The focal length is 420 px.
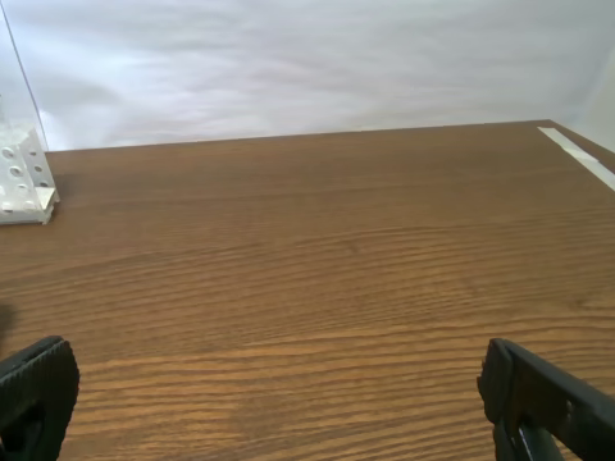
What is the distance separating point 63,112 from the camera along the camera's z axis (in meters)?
0.535

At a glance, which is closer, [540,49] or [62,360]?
[62,360]

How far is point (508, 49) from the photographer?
63.0cm

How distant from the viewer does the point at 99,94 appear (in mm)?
533

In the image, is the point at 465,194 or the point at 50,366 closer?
the point at 50,366

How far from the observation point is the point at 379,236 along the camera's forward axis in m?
0.417

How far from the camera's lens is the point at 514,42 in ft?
2.053

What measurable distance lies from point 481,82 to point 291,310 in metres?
0.511

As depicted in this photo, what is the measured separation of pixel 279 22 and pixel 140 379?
46.0 cm

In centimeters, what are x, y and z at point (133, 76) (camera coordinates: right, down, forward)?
(-22.6, -20.1, 53.0)

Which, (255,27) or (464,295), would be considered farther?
(255,27)

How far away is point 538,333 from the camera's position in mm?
323

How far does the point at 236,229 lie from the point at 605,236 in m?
0.368

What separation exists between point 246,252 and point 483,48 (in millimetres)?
480

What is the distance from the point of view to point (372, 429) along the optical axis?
0.826 feet

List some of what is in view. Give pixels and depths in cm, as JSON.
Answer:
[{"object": "white wall", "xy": [318, 64], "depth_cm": 57.9}]

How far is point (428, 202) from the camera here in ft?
1.557

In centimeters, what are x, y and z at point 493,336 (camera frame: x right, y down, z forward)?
(13.8, 7.9, 31.8)
